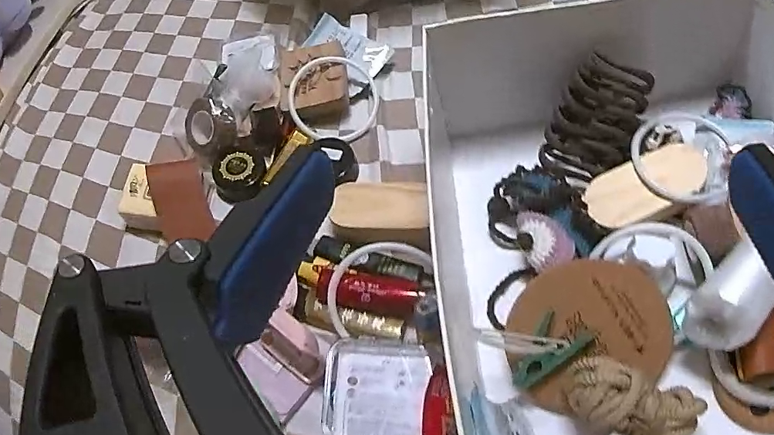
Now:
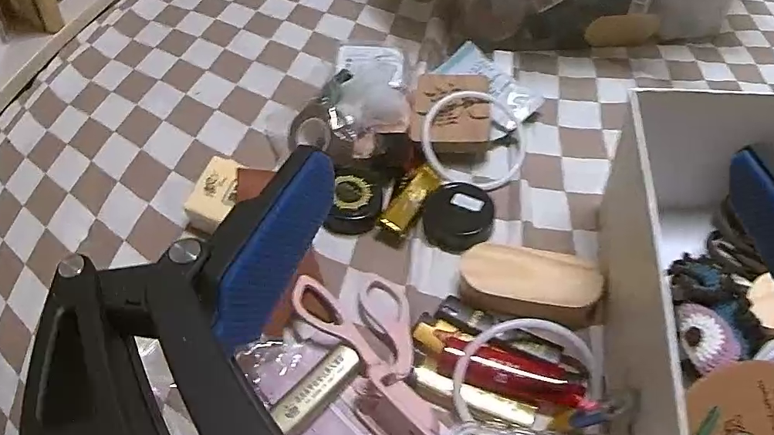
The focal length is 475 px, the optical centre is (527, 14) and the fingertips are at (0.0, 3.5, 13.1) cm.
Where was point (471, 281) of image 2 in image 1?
[334, 218]
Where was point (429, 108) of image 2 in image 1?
[291, 80]
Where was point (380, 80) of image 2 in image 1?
[250, 65]
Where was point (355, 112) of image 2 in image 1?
[233, 99]
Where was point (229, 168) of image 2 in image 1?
[142, 169]
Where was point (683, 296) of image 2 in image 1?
[518, 206]
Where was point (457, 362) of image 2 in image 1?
[327, 290]
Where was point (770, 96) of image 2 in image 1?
[581, 5]
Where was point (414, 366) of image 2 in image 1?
[300, 299]
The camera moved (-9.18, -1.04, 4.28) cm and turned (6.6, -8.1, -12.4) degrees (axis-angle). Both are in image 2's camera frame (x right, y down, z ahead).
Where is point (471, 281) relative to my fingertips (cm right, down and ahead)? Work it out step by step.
In image 1: (334, 218)
Lens distortion: too large to triangulate
Depth ~ 24.9 cm
Right of the camera ~ -3.3 cm
Down from the camera ~ 15.8 cm
Offset = (right, down, depth) - fingertips = (-3.3, 15.8, 24.9) - (0.0, 3.5, 13.1) = (-3.3, 12.3, 11.8) cm
Is that point where the fingertips would close? no
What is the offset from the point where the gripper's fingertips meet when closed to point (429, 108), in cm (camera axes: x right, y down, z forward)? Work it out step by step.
In image 1: (291, 80)
Lens distortion: too large to triangulate
Depth ~ 37.8 cm
Right of the camera ~ -8.0 cm
Down from the camera ~ 7.7 cm
Offset = (right, down, depth) - fingertips = (-8.0, 7.7, 37.8) - (0.0, 3.5, 13.1) = (-8.0, 4.2, 24.7) cm
Is that point where the fingertips would close? no
